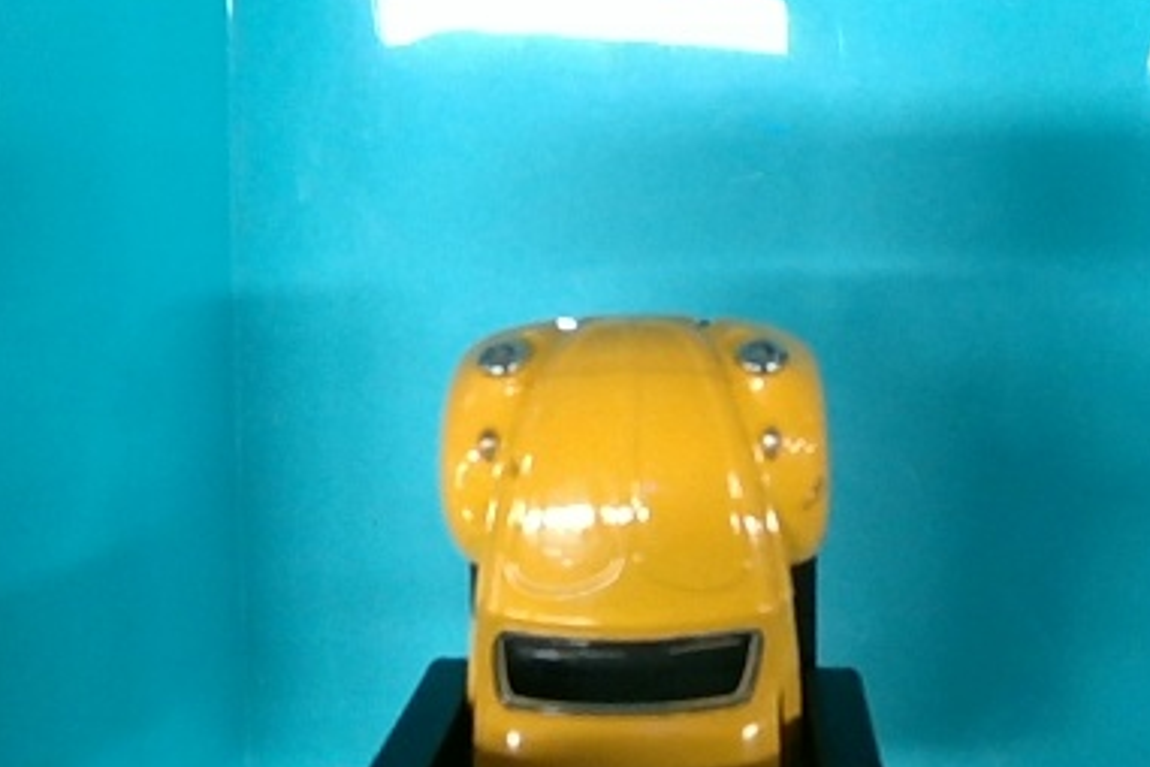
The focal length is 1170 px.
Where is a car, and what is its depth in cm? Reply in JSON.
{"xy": [632, 650], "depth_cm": 13.1}
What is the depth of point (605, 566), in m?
0.13
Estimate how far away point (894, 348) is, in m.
0.26
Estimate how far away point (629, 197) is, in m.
0.25
